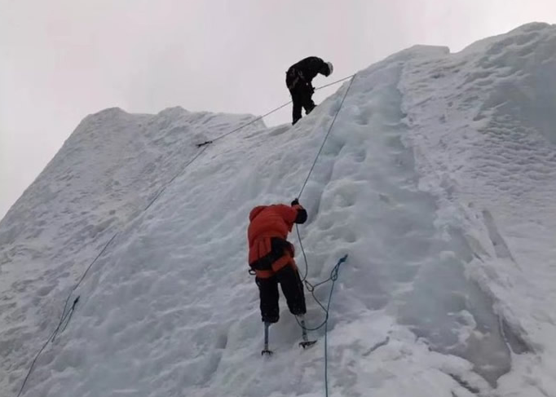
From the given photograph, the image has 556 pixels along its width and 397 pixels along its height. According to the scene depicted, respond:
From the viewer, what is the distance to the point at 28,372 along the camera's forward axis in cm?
808

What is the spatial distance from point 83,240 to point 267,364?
6871 mm

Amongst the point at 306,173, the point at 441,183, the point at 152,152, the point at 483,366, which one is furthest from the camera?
the point at 152,152

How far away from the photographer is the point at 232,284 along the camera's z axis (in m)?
7.40

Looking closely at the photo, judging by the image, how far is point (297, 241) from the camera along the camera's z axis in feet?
23.0

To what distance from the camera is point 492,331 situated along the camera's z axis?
5.11 meters

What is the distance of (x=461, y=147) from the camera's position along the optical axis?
7477mm

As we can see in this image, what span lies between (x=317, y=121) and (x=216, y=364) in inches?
185

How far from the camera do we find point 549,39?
828cm

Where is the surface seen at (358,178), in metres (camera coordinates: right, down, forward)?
(1.04, -0.26, 7.34)

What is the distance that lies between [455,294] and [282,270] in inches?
66.2

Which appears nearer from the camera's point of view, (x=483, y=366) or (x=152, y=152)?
(x=483, y=366)

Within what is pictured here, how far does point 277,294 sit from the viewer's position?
579 cm

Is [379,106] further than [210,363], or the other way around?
[379,106]

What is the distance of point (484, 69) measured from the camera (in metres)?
8.61

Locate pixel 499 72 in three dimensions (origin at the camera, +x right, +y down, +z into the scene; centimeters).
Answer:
(326, -185, 838)

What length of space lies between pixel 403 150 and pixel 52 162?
1097 cm

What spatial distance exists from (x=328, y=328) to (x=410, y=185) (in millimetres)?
2371

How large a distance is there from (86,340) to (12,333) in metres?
2.02

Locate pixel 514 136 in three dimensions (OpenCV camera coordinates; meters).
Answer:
(3.10, -0.81, 7.44)

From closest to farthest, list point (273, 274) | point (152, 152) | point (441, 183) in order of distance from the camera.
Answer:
point (273, 274), point (441, 183), point (152, 152)

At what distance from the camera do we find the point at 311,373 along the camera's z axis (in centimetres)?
515

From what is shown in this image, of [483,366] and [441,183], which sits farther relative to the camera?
[441,183]
